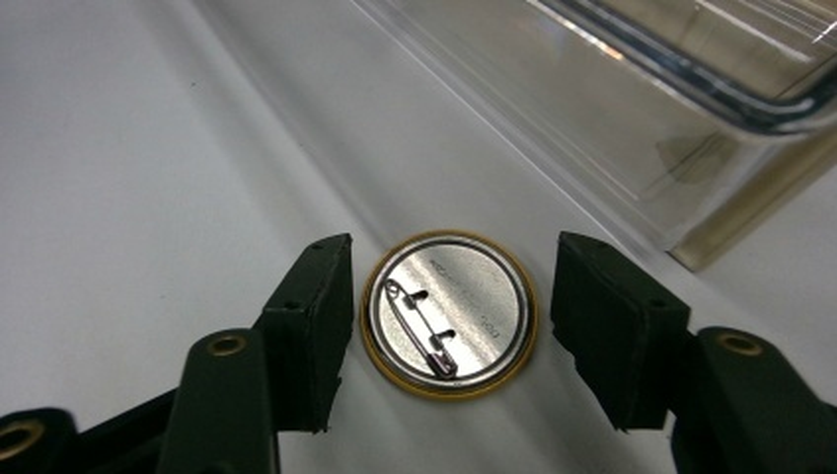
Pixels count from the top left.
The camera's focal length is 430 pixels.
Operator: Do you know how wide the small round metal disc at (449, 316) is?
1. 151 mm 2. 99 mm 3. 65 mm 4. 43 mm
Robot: 4
